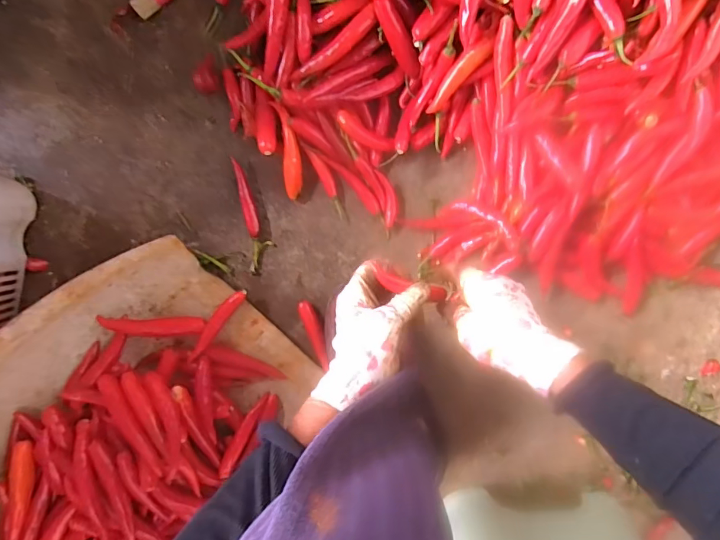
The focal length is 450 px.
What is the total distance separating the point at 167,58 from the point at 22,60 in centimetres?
16.6

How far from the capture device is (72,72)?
0.546 m

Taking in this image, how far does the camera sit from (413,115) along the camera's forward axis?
48.4 centimetres

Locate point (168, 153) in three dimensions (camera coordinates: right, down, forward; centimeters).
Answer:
(-22.7, -13.8, 55.0)

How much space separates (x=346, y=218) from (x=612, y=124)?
11.88 inches

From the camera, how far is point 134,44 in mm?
536

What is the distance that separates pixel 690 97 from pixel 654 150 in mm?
55

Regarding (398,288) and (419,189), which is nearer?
(398,288)

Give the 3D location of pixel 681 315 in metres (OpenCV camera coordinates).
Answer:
(0.385, 0.055, 0.510)

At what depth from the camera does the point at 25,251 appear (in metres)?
0.556

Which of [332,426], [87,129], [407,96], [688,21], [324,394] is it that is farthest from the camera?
[87,129]

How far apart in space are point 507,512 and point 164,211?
530 millimetres

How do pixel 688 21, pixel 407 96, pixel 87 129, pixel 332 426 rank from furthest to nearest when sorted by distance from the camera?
1. pixel 87 129
2. pixel 407 96
3. pixel 688 21
4. pixel 332 426

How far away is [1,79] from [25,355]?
0.322 metres

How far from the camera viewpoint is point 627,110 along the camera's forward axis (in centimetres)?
42.4

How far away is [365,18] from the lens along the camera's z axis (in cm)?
44.6

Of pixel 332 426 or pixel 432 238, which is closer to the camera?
pixel 332 426

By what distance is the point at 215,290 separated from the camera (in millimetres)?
552

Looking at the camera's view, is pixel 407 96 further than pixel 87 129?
No

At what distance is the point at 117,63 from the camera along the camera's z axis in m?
0.540

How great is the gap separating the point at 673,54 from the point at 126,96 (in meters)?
0.581

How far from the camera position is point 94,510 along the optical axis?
1.578 feet

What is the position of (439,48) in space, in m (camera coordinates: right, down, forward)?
(0.081, -0.222, 0.445)
